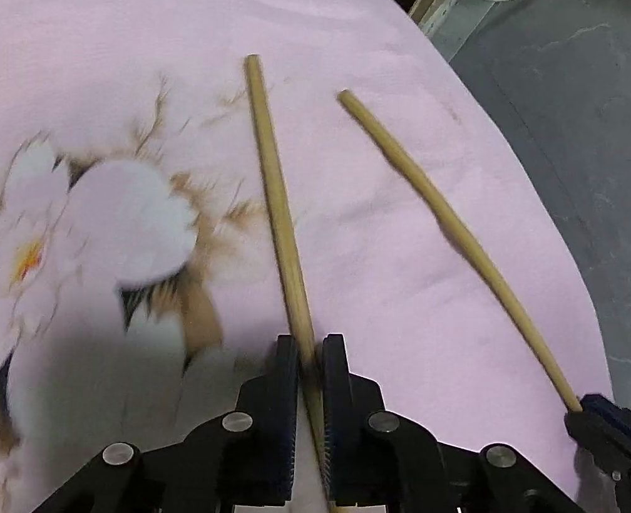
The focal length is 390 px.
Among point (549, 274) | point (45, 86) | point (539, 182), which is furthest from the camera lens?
point (539, 182)

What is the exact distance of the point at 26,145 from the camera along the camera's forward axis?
0.112 meters

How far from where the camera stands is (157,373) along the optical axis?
0.337 ft

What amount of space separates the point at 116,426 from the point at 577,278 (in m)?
0.249

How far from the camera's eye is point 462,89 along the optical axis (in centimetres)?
26.0

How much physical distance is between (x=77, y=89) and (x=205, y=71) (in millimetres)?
61

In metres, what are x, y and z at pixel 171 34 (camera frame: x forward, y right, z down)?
(0.164, -0.074, -0.115)

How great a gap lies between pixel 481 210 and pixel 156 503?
0.627 ft

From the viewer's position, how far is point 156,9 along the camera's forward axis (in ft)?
0.552

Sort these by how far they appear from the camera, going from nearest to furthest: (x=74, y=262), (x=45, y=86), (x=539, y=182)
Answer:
(x=74, y=262), (x=45, y=86), (x=539, y=182)

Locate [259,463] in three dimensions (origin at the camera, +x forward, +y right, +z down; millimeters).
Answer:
(71, -11, 43)

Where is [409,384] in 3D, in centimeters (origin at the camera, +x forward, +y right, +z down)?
(13.3, 3.4, 4.7)

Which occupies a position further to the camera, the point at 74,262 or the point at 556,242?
the point at 556,242

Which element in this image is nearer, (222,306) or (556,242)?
(222,306)

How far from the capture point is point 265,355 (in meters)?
0.122

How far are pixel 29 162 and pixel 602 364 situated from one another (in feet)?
1.003

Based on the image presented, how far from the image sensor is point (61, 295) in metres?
0.098

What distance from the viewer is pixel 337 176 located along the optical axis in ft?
0.541

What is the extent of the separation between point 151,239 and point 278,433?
0.249 feet

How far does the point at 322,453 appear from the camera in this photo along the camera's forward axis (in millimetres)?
112

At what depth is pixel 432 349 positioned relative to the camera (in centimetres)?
14.3

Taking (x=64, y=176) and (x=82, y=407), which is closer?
(x=82, y=407)
